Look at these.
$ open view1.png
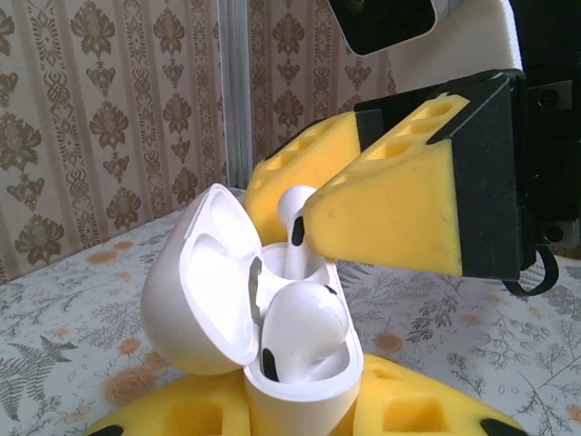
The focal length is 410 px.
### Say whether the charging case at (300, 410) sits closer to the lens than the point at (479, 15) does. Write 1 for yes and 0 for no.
1

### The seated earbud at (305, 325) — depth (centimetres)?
approximately 6.8 cm

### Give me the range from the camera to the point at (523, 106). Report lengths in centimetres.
approximately 13.1 cm

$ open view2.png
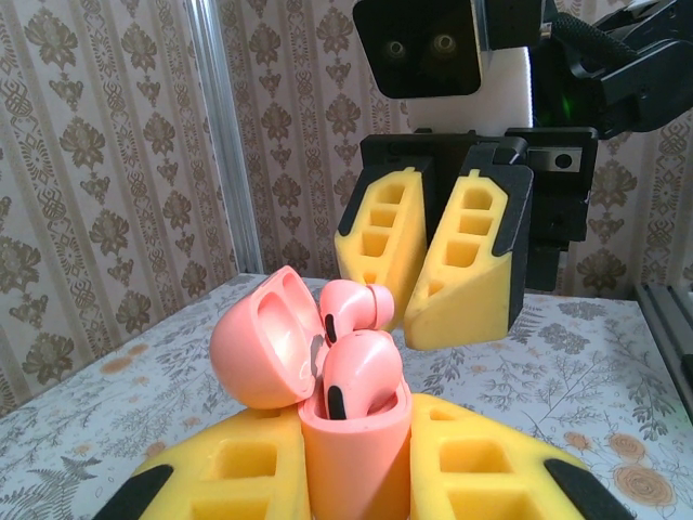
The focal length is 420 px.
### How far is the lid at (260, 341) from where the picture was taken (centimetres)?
approximately 6.8 cm

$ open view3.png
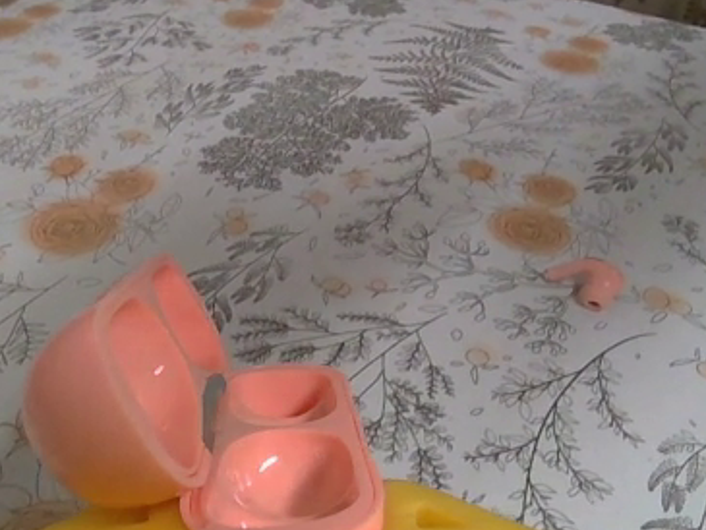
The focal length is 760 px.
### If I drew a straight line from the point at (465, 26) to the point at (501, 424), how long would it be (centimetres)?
approximately 39.1 cm

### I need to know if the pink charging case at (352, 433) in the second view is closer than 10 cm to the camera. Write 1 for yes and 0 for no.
1

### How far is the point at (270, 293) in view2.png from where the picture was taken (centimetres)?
approximately 8.0 cm

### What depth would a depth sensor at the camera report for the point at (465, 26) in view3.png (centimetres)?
approximately 58.5 cm

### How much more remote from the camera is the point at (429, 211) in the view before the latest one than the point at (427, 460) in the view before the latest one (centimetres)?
approximately 10.9 cm

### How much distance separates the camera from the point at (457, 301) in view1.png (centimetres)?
approximately 47.1 cm

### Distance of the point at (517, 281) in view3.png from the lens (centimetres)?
approximately 34.3 cm

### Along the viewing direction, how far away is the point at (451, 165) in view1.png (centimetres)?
approximately 9.7 cm

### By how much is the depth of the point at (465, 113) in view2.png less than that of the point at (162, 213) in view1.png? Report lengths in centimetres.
58.6 cm

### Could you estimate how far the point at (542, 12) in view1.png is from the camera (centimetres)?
approximately 17.7 cm

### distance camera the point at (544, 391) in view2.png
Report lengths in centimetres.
approximately 44.1 cm

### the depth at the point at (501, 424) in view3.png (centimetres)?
approximately 27.9 cm

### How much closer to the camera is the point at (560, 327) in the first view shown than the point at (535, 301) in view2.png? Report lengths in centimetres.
20.9 cm

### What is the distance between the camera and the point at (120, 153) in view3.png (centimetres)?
approximately 40.2 cm

